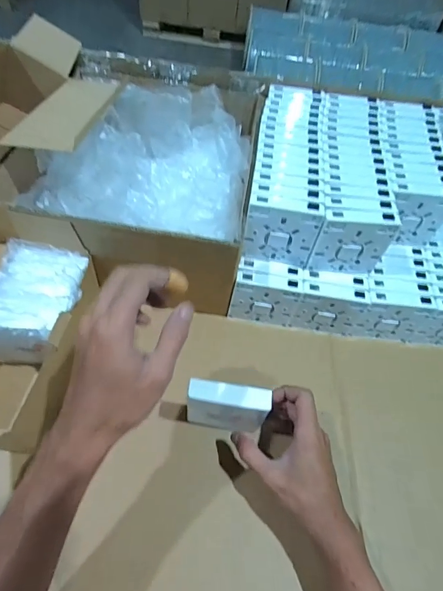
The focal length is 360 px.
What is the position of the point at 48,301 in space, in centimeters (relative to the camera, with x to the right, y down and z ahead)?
(-18.9, 0.7, 39.4)

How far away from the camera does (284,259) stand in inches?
18.86

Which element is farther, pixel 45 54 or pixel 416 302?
pixel 45 54

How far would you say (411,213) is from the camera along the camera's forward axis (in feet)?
1.596

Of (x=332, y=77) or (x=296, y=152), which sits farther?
(x=332, y=77)

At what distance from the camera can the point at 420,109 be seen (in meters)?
0.568

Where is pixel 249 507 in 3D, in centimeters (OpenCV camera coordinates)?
(3.0, 22.6, 38.4)

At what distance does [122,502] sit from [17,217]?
1.110 ft

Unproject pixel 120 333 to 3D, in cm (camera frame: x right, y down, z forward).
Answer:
(-7.3, 2.7, 26.0)

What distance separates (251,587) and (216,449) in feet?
0.428

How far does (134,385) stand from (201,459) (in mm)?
200

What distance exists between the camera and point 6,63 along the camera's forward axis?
1.790 feet

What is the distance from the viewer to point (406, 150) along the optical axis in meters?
0.506

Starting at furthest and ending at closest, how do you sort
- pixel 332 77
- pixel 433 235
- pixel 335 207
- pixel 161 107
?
pixel 332 77, pixel 161 107, pixel 433 235, pixel 335 207

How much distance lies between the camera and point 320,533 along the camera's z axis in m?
0.321

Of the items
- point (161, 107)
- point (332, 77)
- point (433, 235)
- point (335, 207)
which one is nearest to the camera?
point (335, 207)

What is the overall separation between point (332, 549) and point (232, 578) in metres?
0.110

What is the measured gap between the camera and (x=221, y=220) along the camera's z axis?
1.645 feet

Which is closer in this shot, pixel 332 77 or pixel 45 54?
pixel 45 54

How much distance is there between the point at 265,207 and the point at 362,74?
2101 mm

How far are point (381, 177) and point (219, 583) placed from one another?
1.601 feet

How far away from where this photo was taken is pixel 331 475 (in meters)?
0.353

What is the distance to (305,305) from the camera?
486 mm
